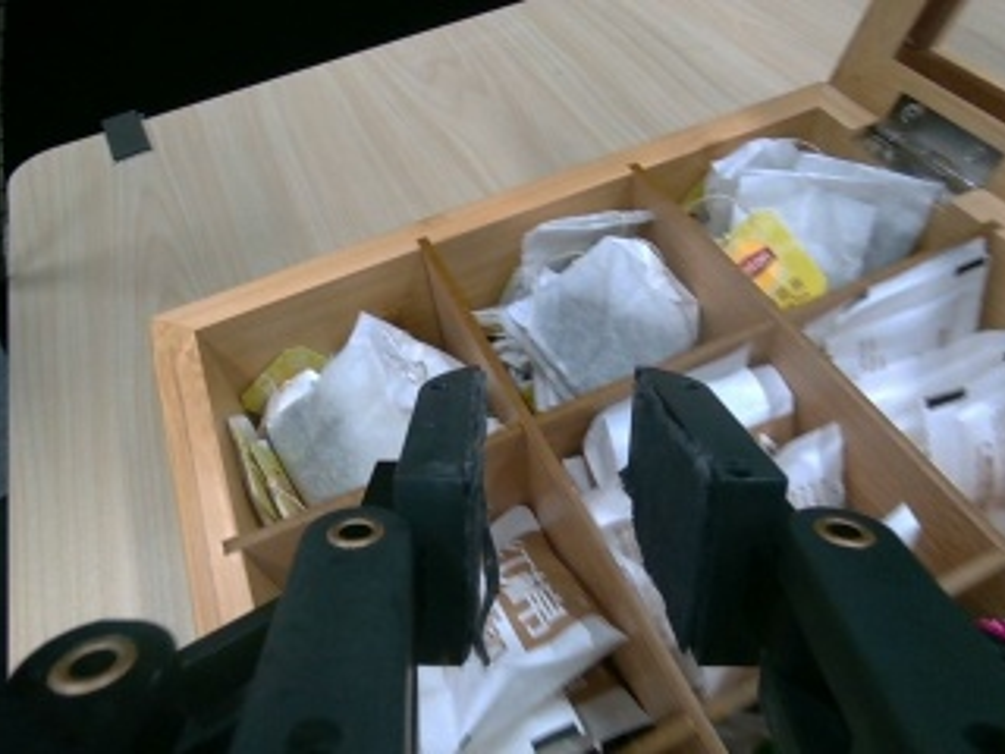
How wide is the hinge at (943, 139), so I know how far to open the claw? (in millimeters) Around 18 millimeters, I'd say.
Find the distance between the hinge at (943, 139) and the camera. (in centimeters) 20.0 centimeters or so.
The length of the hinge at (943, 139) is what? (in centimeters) Around 3.5 centimeters long.
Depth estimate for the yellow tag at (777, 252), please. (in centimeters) Looks like 19.8 centimeters.
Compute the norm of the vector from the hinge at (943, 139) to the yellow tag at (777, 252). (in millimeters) About 61 millimeters apart.
